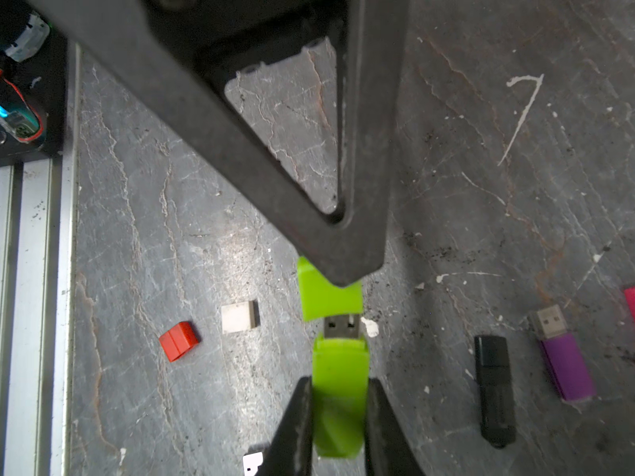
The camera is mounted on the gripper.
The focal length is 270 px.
Would cropping away the right half of this picture keep the purple drive in view?

no

Would lifting the purple drive straight up in the picture leave it on the right side of the image?

yes

